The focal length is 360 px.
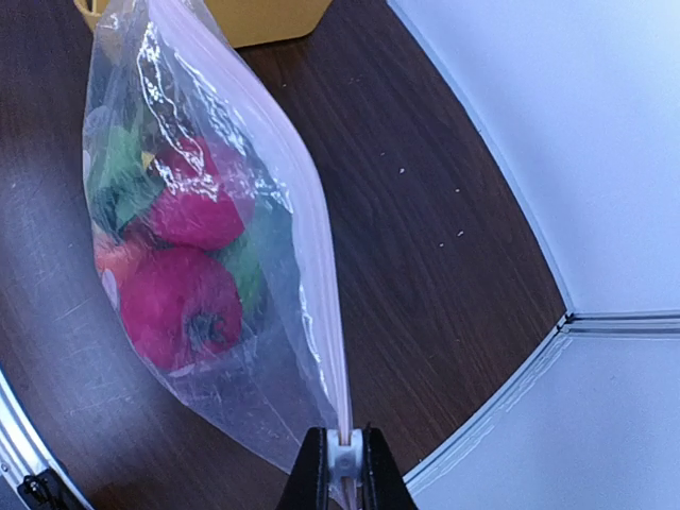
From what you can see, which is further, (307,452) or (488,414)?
(488,414)

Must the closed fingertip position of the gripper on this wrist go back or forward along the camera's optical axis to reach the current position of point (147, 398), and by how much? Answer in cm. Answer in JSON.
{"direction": "forward", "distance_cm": 22.2}

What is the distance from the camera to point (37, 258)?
29.1cm

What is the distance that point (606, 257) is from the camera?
44.0cm

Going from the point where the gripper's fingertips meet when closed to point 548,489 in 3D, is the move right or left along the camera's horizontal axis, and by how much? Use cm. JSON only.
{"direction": "right", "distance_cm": 22.9}

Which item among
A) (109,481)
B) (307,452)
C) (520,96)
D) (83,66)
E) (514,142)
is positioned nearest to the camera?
(307,452)

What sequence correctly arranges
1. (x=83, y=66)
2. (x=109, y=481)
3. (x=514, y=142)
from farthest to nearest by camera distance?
(x=514, y=142), (x=83, y=66), (x=109, y=481)

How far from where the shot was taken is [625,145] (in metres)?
0.34

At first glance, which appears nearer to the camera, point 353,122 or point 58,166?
point 58,166

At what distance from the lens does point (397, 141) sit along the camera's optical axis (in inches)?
17.64

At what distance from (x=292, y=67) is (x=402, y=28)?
20.6 centimetres

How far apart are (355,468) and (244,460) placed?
326 millimetres

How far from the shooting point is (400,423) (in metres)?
0.40

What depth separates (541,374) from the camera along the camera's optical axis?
0.49m

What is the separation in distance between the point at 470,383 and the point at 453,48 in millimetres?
488

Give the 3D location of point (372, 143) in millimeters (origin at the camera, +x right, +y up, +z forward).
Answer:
(34, 136, 436)

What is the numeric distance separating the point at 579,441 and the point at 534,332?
18.7 cm

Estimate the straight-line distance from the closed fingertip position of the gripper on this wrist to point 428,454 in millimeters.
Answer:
388

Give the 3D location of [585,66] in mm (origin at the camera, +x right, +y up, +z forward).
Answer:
(294, 228, 331)

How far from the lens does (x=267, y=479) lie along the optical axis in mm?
341

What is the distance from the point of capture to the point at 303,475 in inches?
2.69

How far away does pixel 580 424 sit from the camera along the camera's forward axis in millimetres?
357

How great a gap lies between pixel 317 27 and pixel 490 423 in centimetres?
61.6

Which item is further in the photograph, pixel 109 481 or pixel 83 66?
pixel 83 66

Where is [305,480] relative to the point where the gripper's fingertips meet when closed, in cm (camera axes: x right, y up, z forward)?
(-1.0, 0.6, -2.6)

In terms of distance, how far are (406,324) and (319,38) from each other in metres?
0.39

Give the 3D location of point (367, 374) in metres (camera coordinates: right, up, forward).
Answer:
(0.025, -0.138, 0.394)
